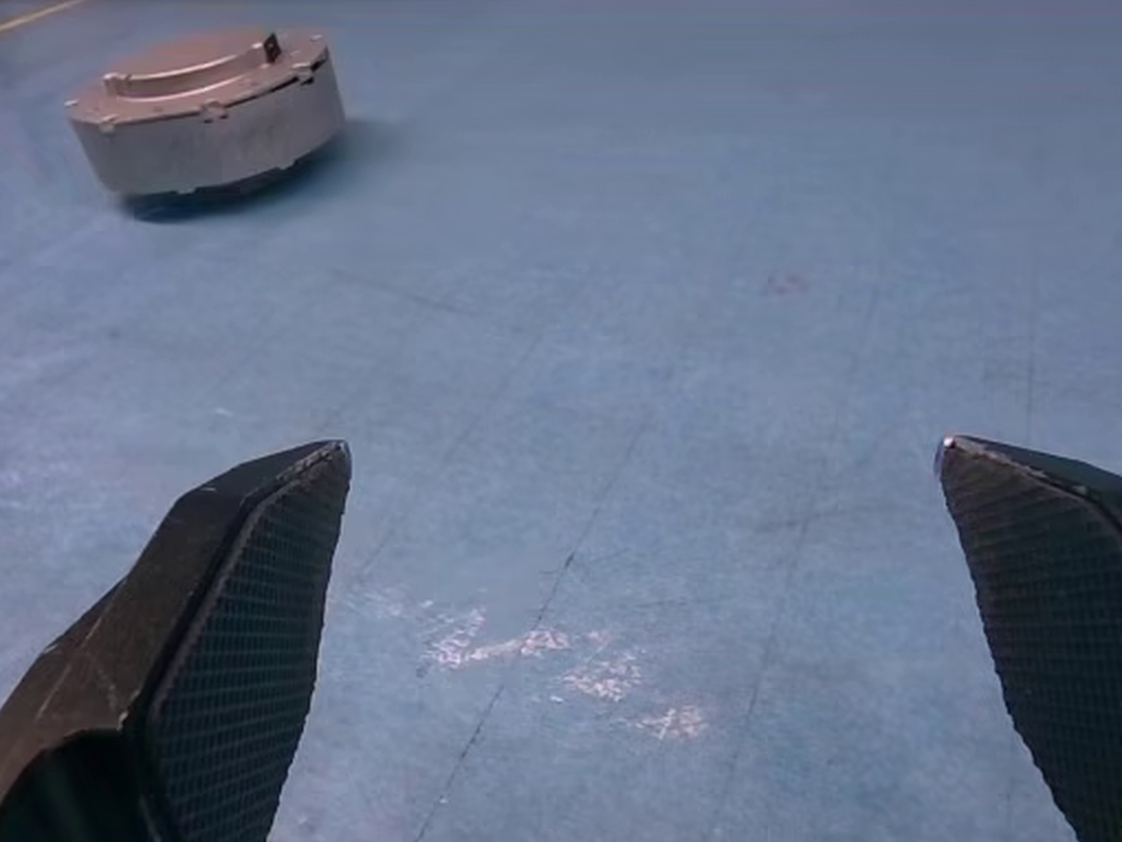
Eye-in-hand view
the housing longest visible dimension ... 10 cm
